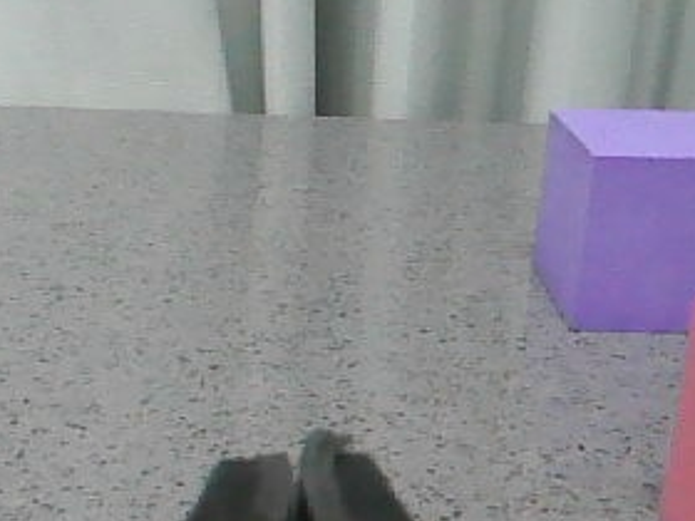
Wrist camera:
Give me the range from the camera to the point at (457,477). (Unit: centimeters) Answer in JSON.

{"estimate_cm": 31.5}

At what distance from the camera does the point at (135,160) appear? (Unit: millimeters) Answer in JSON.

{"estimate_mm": 562}

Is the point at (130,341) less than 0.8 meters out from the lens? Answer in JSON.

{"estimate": true}

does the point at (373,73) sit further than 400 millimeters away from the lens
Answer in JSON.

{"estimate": true}

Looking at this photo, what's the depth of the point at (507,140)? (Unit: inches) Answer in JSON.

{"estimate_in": 24.6}

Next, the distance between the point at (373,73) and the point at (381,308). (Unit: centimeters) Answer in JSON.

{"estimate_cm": 28.3}

